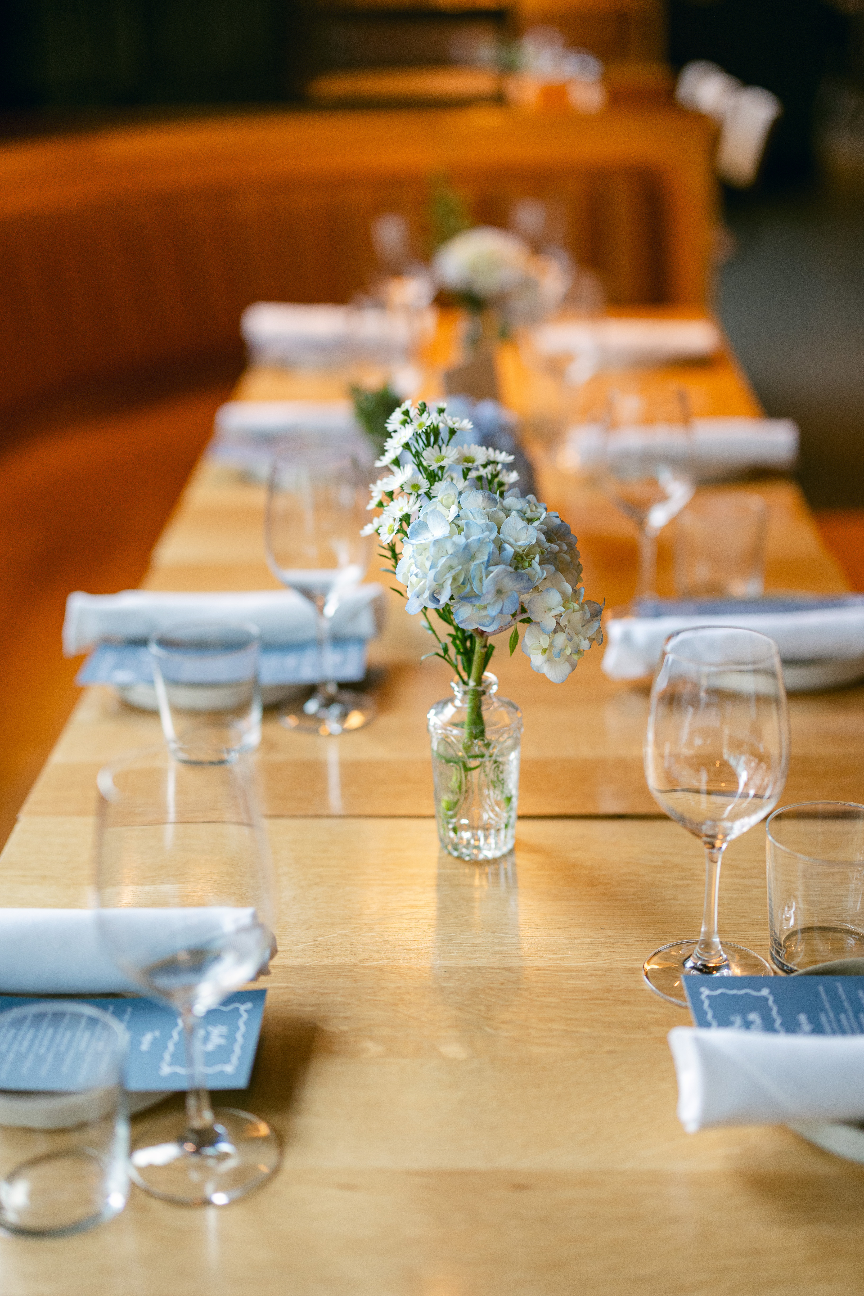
> How far should the jaws open to grab the short water glass at 209,686, in meters?
0.08 m
> Width of the stemmed wine glass at 189,941 please. Report lengths in meters.
0.08 m
> how big is the clear glass bud vase at 475,769 lengthwise
Report lengths in meters.
0.11 m
> Which one is farther, camera-wise: the stemmed wine glass at 189,941 or the short water glass at 209,686?
the short water glass
> Determine the physical width of the clear glass bud vase at 475,769. Report lengths in meters.
0.05 m
> Work out how long the stemmed wine glass at 189,941 is. Report lengths in meters.
0.22 m
